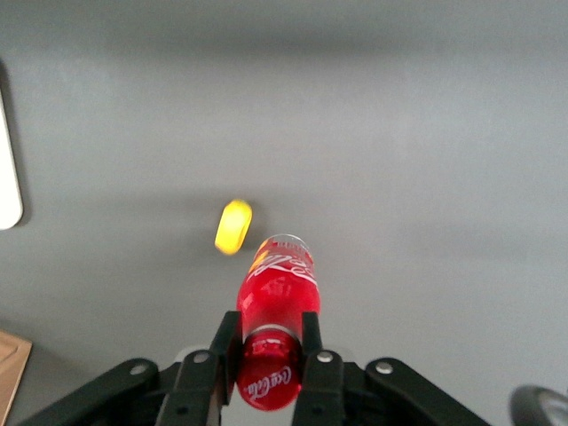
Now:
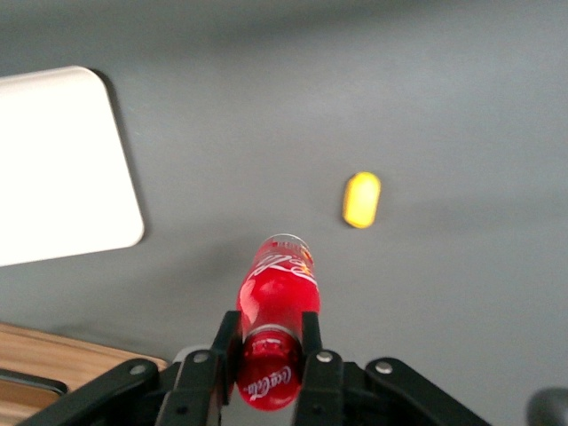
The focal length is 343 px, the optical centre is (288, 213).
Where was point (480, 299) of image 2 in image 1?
[343, 339]
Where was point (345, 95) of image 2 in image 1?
[232, 123]
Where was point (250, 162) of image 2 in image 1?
[134, 170]
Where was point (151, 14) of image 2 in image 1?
[49, 9]
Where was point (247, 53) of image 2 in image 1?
[141, 66]
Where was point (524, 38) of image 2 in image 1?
[410, 103]
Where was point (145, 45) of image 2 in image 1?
[40, 38]
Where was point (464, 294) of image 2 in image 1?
[329, 331]
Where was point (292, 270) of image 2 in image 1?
moved
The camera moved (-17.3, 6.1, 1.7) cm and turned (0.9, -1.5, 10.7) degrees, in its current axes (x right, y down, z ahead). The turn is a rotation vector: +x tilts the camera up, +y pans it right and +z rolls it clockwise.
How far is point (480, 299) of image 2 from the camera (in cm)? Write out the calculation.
Same point in image 1: (343, 339)
Lens distortion: small
With the camera's turn undone = (343, 339) rotated by (-0.9, 1.5, -10.7) degrees = (376, 332)
Parallax in x = 376 - 480 = -104 px
Pixels from centre = 376 - 288 = 88 px
Depth = (focal length * move right - pixels from centre * move ahead) / parallax = (343 * (-17.3) - 88 * 1.7) / (-104) = (-5933.9 - 149.6) / (-104) = -6083.5 / (-104) = 58.5 cm
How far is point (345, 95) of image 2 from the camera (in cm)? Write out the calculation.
Same point in image 1: (232, 123)
Lens distortion: small
With the camera's turn undone = (232, 123) rotated by (-0.9, 1.5, -10.7) degrees = (226, 140)
Parallax in x = 226 - 345 = -119 px
Pixels from centre = 226 - 288 = -62 px
Depth = (focal length * move right - pixels from centre * move ahead) / parallax = (343 * (-17.3) - (-62) * 1.7) / (-119) = (-5933.9 - (-105.4)) / (-119) = -5828.5 / (-119) = 49.0 cm
